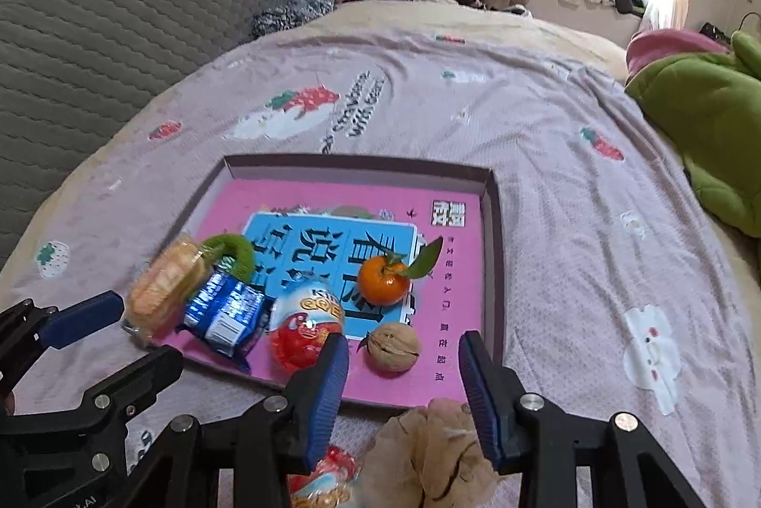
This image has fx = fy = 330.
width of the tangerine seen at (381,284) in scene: 38 millimetres
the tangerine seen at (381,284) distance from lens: 226 millimetres
